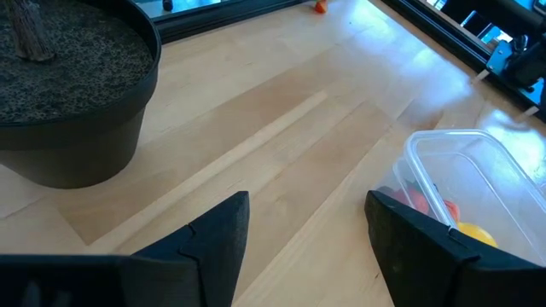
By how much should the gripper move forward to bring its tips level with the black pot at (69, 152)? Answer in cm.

4.3 centimeters.

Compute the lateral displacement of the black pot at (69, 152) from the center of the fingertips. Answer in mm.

121 millimeters to the left.

